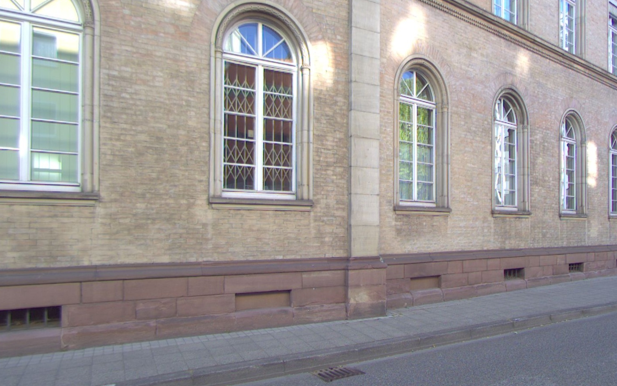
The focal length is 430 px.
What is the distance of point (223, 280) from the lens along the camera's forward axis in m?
6.06

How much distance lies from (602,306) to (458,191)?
139 inches

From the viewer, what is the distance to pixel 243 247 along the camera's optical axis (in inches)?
246

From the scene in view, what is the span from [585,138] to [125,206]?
1220cm

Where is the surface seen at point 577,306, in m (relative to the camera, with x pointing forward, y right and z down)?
(7.46, 5.03, 2.03)

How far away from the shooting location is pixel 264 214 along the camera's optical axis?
6.42 m

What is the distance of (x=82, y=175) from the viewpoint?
5.57 meters

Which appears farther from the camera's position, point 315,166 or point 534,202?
point 534,202

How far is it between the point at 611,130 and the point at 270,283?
13.0m

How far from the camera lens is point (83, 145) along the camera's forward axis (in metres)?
5.60

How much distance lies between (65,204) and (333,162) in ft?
12.1

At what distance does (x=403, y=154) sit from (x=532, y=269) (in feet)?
15.4

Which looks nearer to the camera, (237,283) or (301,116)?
(237,283)

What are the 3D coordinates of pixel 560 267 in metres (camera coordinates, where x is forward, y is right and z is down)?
(10.69, 6.69, 1.89)

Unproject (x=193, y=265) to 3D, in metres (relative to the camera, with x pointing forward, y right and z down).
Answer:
(6.02, -1.56, 0.95)

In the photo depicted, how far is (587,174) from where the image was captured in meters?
11.9

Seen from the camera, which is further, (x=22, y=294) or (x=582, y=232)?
(x=582, y=232)

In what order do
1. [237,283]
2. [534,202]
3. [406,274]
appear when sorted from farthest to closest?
[534,202]
[406,274]
[237,283]

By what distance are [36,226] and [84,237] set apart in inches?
19.8

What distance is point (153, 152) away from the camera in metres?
5.88

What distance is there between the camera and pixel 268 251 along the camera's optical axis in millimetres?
6413

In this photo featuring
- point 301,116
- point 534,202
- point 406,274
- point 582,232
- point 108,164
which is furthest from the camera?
point 582,232

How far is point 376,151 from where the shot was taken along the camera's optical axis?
25.1 feet
